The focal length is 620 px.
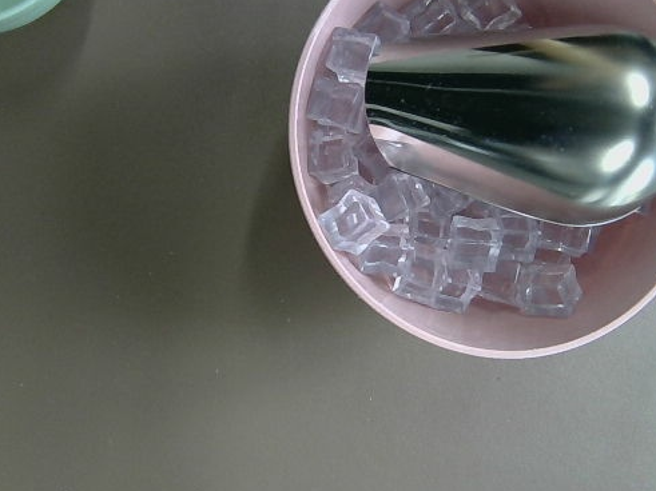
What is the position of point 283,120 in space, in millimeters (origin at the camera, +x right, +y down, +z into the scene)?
(-26, -73, 359)

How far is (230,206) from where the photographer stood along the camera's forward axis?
0.354 m

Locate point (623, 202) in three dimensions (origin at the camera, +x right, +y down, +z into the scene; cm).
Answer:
(13.2, -1.9, 27.5)

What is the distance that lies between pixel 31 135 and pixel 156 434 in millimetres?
180

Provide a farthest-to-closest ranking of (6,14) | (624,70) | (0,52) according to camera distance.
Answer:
(0,52), (6,14), (624,70)

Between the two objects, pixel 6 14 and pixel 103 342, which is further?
pixel 103 342

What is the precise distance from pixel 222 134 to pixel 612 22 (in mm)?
214

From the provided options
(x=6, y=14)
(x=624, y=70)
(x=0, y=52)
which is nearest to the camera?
(x=624, y=70)

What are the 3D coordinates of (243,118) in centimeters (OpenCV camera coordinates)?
(-4.9, -7.4, 35.6)

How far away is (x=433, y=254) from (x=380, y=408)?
107mm

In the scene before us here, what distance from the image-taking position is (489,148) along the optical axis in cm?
27.2

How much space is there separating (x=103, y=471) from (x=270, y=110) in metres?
0.223

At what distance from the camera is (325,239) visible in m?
0.272

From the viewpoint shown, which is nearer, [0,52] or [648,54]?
[648,54]

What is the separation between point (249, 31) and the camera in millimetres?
357

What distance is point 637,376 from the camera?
1.266ft

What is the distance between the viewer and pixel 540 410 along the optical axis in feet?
1.238

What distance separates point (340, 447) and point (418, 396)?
55 mm

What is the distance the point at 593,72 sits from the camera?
26.4 cm

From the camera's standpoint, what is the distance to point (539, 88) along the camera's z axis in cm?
26.6

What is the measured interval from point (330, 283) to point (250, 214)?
0.062 m

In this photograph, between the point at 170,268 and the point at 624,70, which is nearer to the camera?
the point at 624,70

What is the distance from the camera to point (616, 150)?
0.264 meters
